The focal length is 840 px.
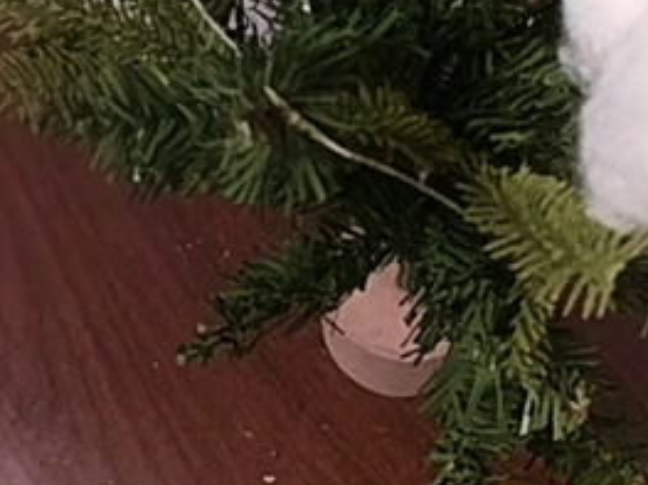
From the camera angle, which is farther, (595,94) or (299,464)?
(299,464)

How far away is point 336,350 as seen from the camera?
40.4cm

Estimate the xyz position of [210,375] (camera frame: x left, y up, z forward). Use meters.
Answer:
(0.056, -0.065, 0.406)

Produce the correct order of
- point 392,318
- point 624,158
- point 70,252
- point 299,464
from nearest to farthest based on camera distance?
1. point 624,158
2. point 392,318
3. point 299,464
4. point 70,252

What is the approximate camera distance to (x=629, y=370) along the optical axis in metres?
0.404

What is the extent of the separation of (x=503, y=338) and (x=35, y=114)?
0.114 metres

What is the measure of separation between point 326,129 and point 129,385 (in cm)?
30.1

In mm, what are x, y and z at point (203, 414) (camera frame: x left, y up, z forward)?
(59, -83, 396)

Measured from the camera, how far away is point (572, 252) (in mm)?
102

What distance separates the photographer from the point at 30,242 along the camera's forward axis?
1.448 feet

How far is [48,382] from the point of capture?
1.319ft

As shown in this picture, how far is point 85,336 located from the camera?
0.415 meters

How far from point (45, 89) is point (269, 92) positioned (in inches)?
3.28

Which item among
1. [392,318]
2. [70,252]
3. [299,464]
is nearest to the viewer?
[392,318]

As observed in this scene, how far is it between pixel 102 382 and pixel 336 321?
4.92 inches

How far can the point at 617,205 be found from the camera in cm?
9.3

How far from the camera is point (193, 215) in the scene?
1.475 ft

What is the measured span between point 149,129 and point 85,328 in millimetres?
251

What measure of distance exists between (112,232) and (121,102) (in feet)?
0.872

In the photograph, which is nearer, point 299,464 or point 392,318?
point 392,318

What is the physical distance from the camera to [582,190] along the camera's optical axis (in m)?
0.098

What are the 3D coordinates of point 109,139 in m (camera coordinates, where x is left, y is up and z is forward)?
(0.049, 0.023, 0.186)
